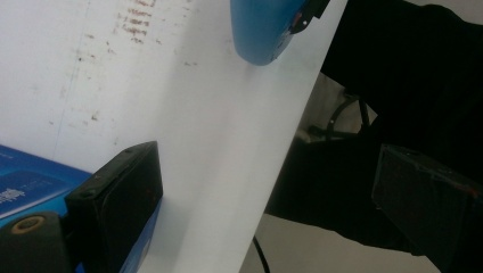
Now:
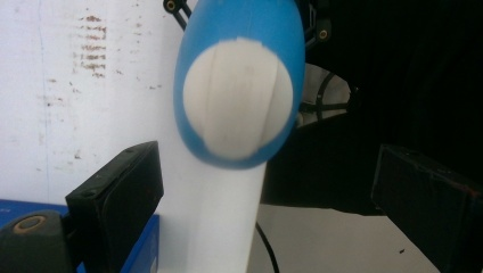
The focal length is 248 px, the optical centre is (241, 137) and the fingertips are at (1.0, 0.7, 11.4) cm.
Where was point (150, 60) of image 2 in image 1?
[192, 37]
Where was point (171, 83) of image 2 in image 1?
[208, 64]
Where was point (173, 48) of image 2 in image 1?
[218, 29]
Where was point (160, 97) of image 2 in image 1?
[192, 75]
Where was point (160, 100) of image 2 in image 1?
[191, 78]
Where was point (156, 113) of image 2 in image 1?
[185, 89]
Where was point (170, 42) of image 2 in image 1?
[216, 23]
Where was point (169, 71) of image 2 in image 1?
[208, 50]
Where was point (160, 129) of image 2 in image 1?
[185, 104]
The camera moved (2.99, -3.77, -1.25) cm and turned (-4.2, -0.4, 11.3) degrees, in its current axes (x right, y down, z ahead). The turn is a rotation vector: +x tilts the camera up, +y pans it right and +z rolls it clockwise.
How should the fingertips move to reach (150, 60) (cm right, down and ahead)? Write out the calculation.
Match in image 1: (192, 37)
Lens distortion: small
With the camera's turn undone = (192, 37) rotated by (4.2, 0.4, -11.3) degrees = (171, 27)
Disparity in y = 27 - 60 = -33 px
Pixels from centre = 27 - 137 = -110 px
Depth = (focal length * move down - pixels from centre * move ahead) / disparity = (248 * (-3.77) - (-110) * (-1.25)) / (-33) = (-934.96 - 137.5) / (-33) = -1072.46 / (-33) = 32.5 cm
Right of the camera = (x - centre x) * depth / focal length = (150 - 241) * 32.5 / 248 = -11.9 cm
Down from the camera = (y - centre y) * depth / focal length = (60 - 137) * 32.5 / 248 = -10.1 cm
Offset = (right, down, depth) - fingertips = (-11.9, -10.1, 32.5) - (1.0, 0.7, 11.4) = (-12.9, -10.8, 21.1) cm
Between the fingers? no
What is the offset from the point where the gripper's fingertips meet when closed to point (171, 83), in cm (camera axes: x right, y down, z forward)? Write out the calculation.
Match in image 1: (208, 64)
Lens distortion: small
With the camera's turn undone = (208, 64) rotated by (4.2, 0.4, -11.3) degrees = (193, 52)
Disparity in y = 52 - 83 = -31 px
Pixels from centre = 52 - 137 = -85 px
Depth = (focal length * move down - pixels from centre * move ahead) / disparity = (248 * (-3.77) - (-85) * (-1.25)) / (-31) = (-934.96 - 106.25) / (-31) = -1041.21 / (-31) = 33.6 cm
Right of the camera = (x - centre x) * depth / focal length = (171 - 241) * 33.6 / 248 = -9.5 cm
Down from the camera = (y - centre y) * depth / focal length = (83 - 137) * 33.6 / 248 = -7.3 cm
Offset = (right, down, depth) - fingertips = (-9.5, -7.3, 33.6) - (1.0, 0.7, 11.4) = (-10.5, -8.0, 22.2) cm
Between the fingers? no
